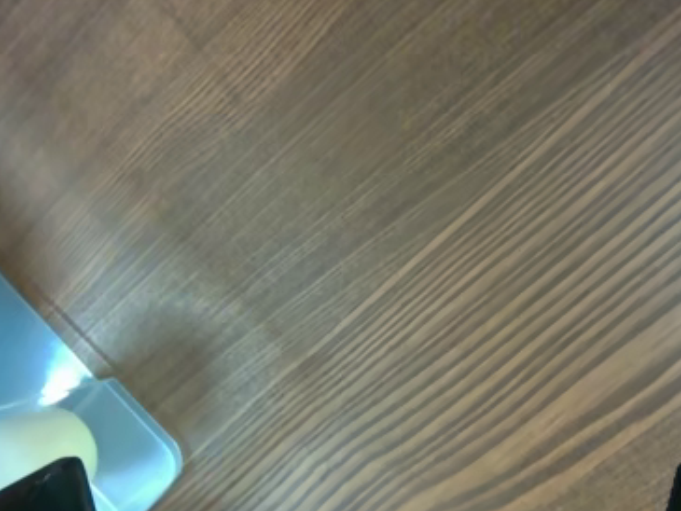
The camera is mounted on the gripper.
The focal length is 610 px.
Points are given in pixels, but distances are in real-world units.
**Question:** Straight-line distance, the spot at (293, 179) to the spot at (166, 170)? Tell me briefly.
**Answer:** Best guess: 0.077 m.

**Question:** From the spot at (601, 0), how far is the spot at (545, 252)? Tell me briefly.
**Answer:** 0.127 m

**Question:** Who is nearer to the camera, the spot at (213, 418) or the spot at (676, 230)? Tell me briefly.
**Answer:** I'd say the spot at (676, 230).

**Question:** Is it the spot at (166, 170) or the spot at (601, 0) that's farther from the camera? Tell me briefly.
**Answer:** The spot at (166, 170).

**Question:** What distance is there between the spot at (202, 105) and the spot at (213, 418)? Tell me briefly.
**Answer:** I get 0.183 m.

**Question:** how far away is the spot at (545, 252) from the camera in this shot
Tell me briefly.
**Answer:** Close to 0.305 m.

